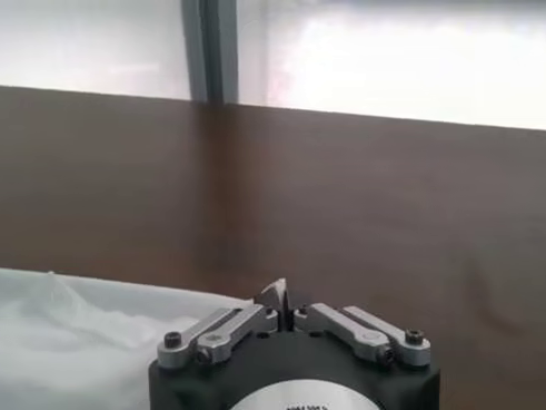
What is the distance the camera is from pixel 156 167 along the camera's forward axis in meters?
0.396

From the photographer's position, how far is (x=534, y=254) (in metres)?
0.294

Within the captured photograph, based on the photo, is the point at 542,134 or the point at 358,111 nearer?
the point at 542,134

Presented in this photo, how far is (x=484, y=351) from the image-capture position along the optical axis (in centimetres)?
22.1

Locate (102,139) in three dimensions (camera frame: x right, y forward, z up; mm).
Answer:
(-213, 452, 81)

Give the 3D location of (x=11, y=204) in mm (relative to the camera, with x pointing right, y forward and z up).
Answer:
(-247, 336, 1)

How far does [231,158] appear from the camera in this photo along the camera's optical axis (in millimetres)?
416

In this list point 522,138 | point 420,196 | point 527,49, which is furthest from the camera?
point 527,49

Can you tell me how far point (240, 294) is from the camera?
0.254 meters

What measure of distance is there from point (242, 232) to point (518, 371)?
0.680ft

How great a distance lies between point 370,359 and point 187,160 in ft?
1.030

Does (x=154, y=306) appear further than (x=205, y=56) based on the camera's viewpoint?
No

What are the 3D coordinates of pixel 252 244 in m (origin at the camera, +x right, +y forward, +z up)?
(-0.016, 0.298, -0.032)

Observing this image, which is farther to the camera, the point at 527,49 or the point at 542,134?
the point at 527,49

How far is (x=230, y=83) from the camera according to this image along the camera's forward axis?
0.738 m

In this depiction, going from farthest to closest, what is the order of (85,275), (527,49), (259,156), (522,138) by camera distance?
1. (527,49)
2. (522,138)
3. (259,156)
4. (85,275)

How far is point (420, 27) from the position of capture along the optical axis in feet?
2.111

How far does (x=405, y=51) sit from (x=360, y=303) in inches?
22.35

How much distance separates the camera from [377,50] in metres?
0.674

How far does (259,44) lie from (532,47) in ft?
1.551

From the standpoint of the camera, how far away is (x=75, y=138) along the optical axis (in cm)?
45.4

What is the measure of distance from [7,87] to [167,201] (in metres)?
0.492

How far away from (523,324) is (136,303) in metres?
0.253
